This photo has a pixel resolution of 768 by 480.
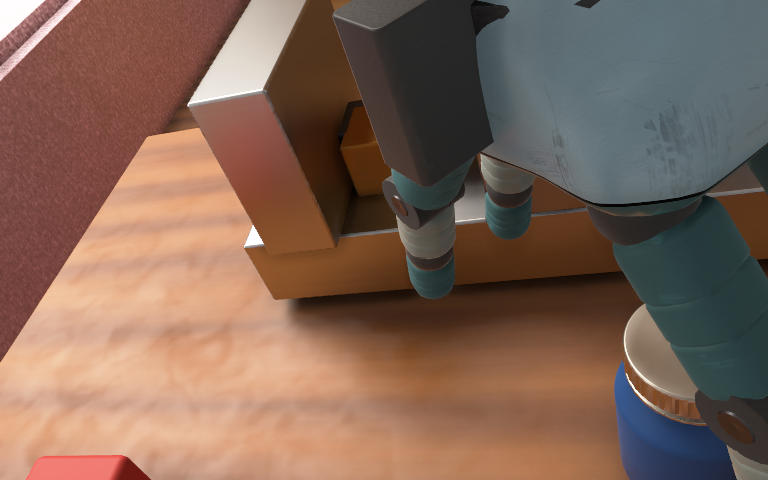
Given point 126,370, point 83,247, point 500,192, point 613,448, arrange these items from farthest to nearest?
point 83,247 → point 126,370 → point 613,448 → point 500,192

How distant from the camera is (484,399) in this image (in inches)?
12.99

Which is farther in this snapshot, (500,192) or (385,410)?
(385,410)

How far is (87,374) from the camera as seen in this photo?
1.386ft

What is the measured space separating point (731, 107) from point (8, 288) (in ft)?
3.98

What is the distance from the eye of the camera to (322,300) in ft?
1.35

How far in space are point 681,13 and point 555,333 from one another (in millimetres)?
267

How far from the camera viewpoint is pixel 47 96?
4.052 feet

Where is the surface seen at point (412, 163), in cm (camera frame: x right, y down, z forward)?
(0.5, -1.3, 11.6)

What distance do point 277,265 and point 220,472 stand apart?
11.4 centimetres

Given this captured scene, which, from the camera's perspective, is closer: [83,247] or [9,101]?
[83,247]

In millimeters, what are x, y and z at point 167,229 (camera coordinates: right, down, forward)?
(-164, -8, 513)

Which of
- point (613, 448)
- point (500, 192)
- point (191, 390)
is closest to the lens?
point (500, 192)

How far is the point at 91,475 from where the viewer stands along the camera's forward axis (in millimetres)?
292

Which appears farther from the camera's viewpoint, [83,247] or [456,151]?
[83,247]

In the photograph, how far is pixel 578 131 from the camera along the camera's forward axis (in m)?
0.11

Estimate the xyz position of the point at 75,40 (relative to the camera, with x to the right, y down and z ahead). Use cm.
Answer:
(-60.0, -38.8, 132.0)

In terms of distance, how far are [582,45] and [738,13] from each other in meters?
0.02

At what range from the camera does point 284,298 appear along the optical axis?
407mm

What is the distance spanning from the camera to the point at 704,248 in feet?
0.37

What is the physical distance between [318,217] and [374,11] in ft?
0.79

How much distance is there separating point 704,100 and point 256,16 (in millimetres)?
297

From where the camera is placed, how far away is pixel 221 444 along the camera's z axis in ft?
1.16
